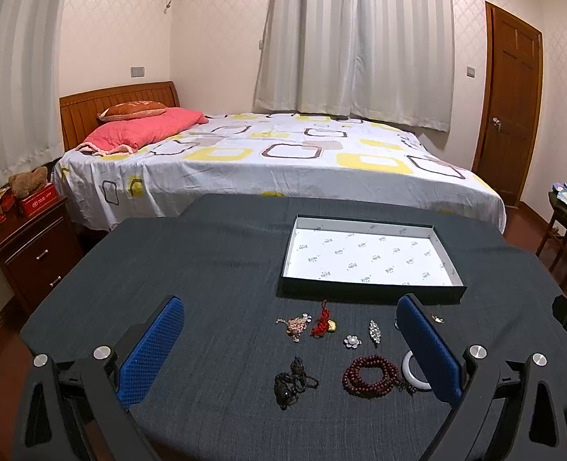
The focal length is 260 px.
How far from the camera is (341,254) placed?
1.640ft

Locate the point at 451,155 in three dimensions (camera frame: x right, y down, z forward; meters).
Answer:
(1.535, -0.678, 1.914)

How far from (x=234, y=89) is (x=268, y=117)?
48.4cm

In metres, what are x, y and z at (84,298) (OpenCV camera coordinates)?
(-0.375, 0.130, 0.364)

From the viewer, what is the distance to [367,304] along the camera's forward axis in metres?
0.387

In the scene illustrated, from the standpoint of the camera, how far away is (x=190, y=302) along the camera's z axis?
1.272ft

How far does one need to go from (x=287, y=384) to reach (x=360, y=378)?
0.090 meters

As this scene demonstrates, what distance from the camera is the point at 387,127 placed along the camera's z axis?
174.9cm

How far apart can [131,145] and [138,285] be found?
3.132 ft

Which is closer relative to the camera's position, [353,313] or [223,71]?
[353,313]

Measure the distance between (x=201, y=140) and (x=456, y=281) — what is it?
1.186 meters

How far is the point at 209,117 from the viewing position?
197.7 centimetres

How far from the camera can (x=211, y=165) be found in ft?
2.713

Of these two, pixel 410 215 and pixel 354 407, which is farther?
pixel 410 215

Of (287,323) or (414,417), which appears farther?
(287,323)

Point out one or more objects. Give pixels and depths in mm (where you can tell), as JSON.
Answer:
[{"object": "bed", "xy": [282, 157], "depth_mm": 879}, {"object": "red tassel charm", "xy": [324, 323], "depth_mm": 347}, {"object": "wooden nightstand", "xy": [28, 248]}, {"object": "dark round table", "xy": [207, 269], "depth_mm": 459}, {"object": "shallow white-lined tray", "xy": [374, 284]}, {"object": "dark red bead bracelet", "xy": [370, 382]}]

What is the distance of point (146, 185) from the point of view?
869mm

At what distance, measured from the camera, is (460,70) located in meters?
1.489
